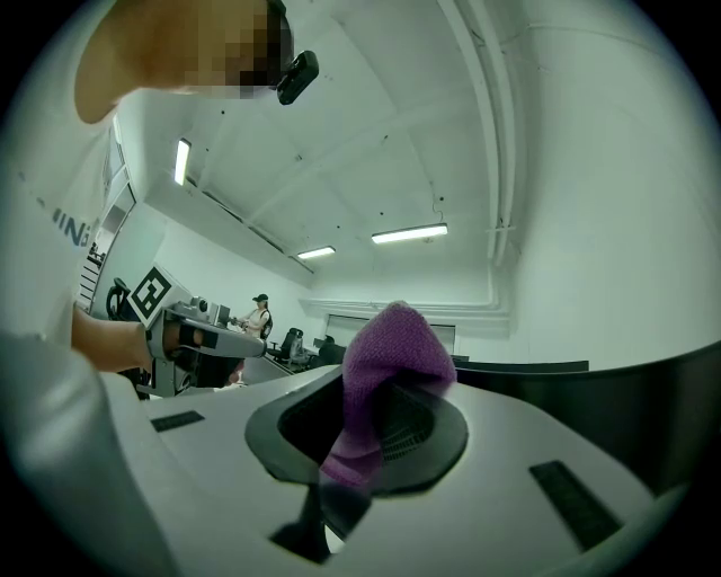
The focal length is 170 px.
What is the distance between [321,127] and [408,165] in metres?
1.247

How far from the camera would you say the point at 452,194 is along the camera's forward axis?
7.367ft

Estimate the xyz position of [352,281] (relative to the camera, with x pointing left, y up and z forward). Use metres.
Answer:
(0.262, 0.065, 4.774)

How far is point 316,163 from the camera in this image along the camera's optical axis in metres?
2.134

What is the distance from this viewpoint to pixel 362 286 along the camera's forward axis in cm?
450.0

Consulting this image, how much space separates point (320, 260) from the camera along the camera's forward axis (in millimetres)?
5500

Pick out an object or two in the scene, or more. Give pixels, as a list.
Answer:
- purple cloth (389, 373)

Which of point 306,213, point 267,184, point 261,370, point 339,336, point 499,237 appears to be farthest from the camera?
point 339,336

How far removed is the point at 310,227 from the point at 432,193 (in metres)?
2.796

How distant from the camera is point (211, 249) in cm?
319.3

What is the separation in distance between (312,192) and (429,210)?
2.103 m

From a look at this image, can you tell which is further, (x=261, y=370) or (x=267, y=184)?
(x=267, y=184)

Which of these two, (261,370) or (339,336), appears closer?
(261,370)

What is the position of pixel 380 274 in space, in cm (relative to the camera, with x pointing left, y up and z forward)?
(-48.3, 23.2, 431.7)

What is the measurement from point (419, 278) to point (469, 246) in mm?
1271

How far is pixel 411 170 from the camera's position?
2.084 metres

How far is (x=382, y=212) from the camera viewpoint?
3002 millimetres

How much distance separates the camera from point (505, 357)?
91.95 inches
